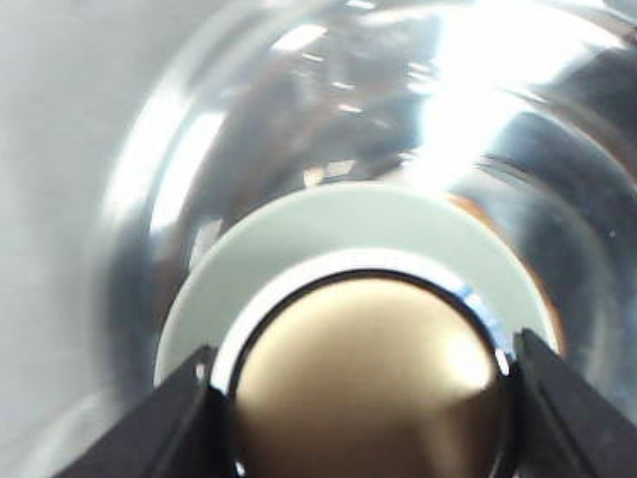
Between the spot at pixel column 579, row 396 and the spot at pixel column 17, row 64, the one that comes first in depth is the spot at pixel column 579, row 396.
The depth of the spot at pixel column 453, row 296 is 111 millimeters.
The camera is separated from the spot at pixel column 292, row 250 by 129 millimeters.
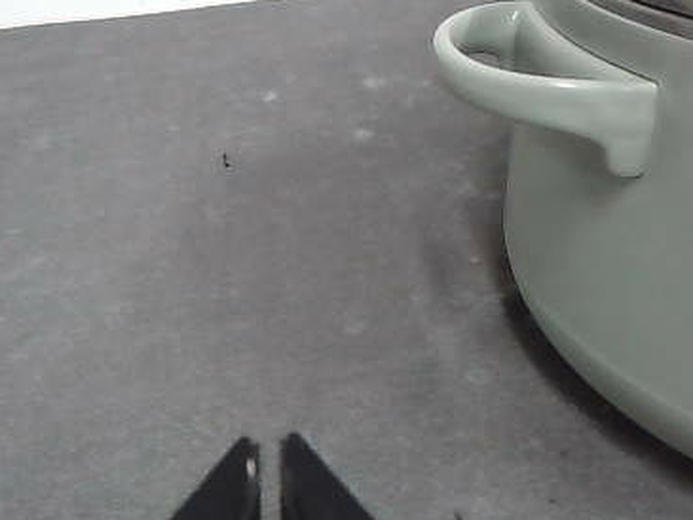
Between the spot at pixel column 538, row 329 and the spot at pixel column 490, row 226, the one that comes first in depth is the spot at pixel column 538, row 329.
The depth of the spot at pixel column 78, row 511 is 270 millimeters.
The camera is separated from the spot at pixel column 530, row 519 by 260 millimeters.
